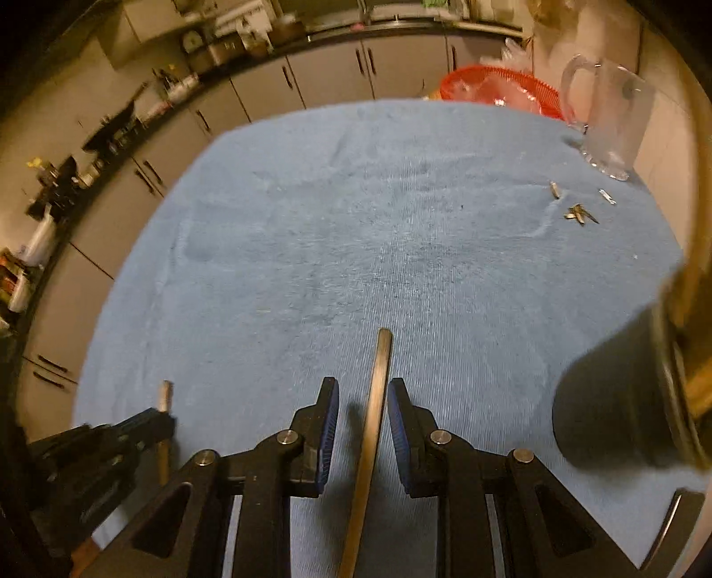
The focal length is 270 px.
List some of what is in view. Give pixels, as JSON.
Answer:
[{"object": "clear glass mug", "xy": [610, 116]}, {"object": "black utensil holder", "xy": [623, 400]}, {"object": "red basket", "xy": [499, 89]}]

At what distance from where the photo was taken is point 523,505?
4.6cm

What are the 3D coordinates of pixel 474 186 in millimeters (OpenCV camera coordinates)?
(96, -107, 198)

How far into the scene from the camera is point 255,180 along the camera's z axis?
0.853 ft

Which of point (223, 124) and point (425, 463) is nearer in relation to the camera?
point (425, 463)

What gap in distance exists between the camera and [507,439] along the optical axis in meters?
0.117

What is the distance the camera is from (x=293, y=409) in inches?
5.72

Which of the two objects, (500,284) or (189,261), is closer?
(500,284)

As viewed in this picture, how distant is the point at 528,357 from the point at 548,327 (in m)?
0.026

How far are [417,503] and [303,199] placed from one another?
0.240 m

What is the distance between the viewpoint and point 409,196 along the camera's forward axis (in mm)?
203

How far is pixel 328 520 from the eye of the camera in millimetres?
114

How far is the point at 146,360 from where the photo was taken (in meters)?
0.182

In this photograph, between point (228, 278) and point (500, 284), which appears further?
point (228, 278)

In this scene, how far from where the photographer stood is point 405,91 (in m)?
0.944

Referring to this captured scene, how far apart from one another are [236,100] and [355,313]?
5.183 feet

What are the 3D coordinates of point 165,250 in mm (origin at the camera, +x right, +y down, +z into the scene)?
(-217, -71, 243)

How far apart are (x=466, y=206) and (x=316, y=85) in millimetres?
1324
